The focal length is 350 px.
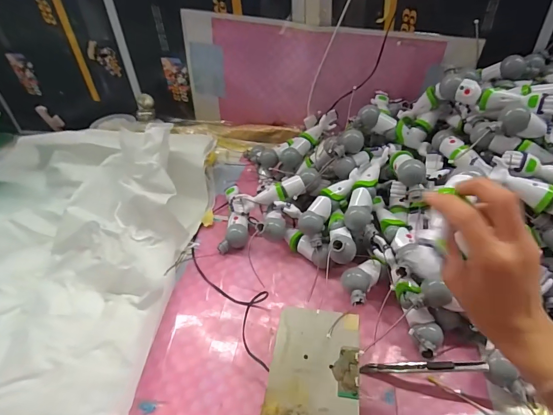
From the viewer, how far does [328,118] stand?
0.683m

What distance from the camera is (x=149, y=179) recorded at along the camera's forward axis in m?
0.536

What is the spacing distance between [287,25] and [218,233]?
0.391 metres

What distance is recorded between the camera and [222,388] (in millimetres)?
406

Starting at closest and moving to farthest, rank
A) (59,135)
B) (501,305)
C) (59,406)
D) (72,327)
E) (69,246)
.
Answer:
(501,305) < (59,406) < (72,327) < (69,246) < (59,135)

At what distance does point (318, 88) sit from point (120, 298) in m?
0.501

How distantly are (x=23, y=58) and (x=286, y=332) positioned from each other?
834mm

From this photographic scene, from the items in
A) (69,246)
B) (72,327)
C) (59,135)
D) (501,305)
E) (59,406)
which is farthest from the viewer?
(59,135)

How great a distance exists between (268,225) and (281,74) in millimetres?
340

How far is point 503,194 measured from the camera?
0.880 ft

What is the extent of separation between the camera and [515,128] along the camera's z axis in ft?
1.477

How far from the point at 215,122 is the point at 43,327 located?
1.645ft

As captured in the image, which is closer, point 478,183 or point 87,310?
point 478,183

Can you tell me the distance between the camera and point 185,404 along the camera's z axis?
1.292ft

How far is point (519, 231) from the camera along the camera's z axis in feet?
0.875

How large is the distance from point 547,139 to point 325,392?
1.324ft

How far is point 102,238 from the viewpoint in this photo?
1.747ft

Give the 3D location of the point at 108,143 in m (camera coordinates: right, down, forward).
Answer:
(-0.321, -0.122, 0.697)

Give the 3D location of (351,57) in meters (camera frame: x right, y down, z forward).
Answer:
(0.140, -0.277, 0.651)

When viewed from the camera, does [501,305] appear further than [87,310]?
No

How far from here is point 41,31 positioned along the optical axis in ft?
2.557

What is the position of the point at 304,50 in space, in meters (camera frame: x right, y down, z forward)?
(0.052, -0.290, 0.652)

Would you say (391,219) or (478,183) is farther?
(391,219)
